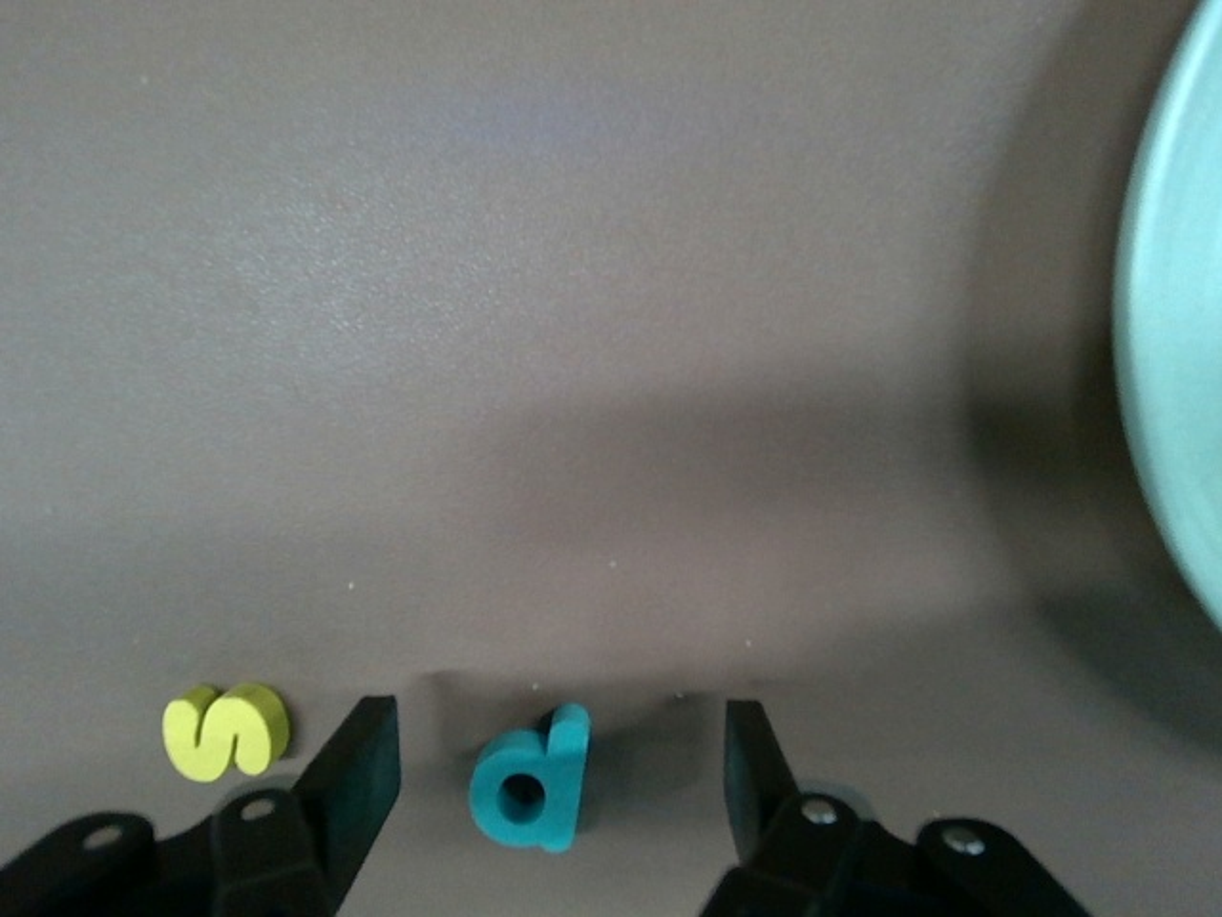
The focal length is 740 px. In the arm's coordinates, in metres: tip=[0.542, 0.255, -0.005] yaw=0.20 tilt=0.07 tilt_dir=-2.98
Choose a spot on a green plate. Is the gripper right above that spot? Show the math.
Green plate: at (1175, 383)
Spot straight below the gripper: (567, 730)
Offset right in the image ≈ 0.112 m
Offset up in the image ≈ 0.075 m
Image right, in the arm's axes = (cos(yaw), sin(yaw)) = (cos(0.20), sin(0.20)) = (0.980, 0.199)
Image up, in the arm's axes = (-sin(yaw), cos(yaw)) = (-0.199, 0.980)
Move = offset right × image right + offset up × image up = 0.112 × (0.980, 0.199) + 0.075 × (-0.199, 0.980) = (0.095, 0.096) m
Target = tip + move = (0.542, 0.255) + (0.095, 0.096) = (0.637, 0.351) m
Distance to move = √(0.095² + 0.096²) = 0.135 m
Lined up (within 0.02 m)? 0.135 ≥ 0.02, so no
